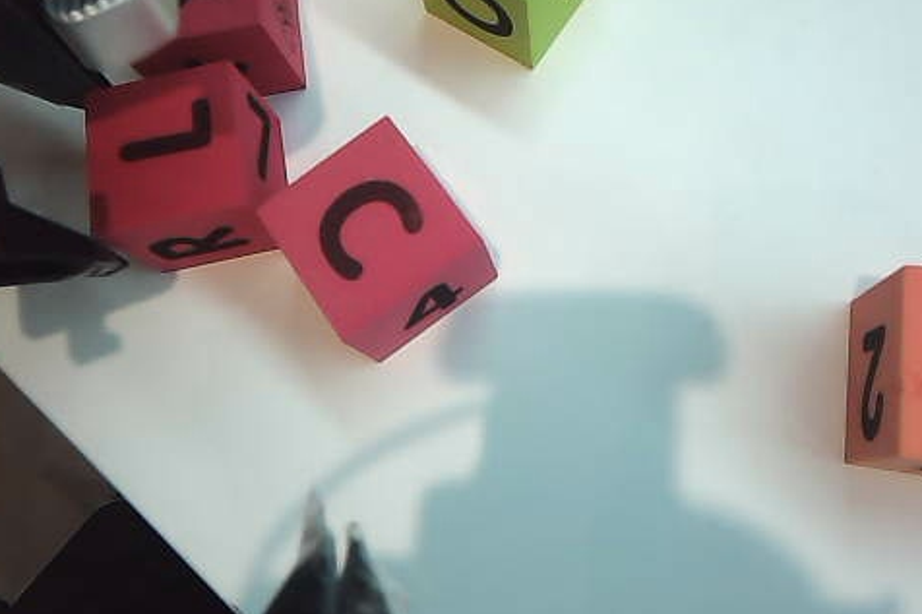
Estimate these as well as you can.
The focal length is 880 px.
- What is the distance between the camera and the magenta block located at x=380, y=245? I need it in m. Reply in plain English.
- Roughly 0.258 m.
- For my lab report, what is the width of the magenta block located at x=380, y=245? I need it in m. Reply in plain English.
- The magenta block located at x=380, y=245: about 0.049 m.
